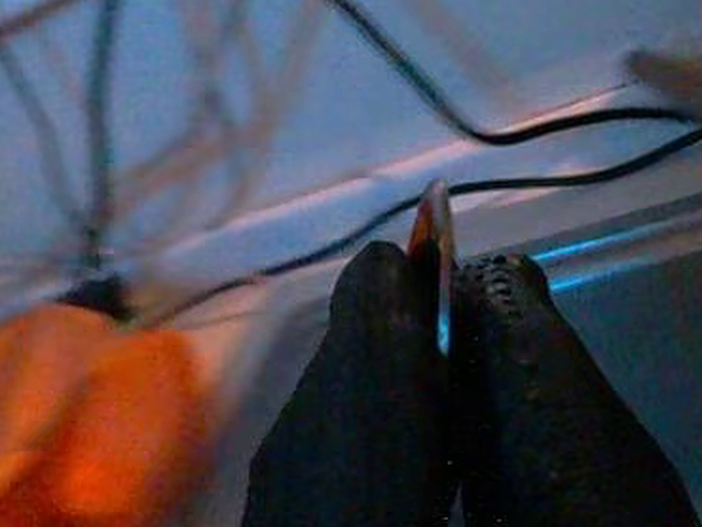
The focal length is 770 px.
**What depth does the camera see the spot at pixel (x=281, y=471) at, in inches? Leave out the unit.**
2.6

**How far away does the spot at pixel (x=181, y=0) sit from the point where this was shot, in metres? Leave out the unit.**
0.386

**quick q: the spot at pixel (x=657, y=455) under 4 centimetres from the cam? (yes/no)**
no

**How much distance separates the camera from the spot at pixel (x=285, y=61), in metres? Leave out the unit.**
0.397

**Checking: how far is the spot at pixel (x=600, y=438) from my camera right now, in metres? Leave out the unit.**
0.064

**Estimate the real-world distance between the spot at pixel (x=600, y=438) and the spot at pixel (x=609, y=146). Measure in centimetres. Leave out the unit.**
33.7

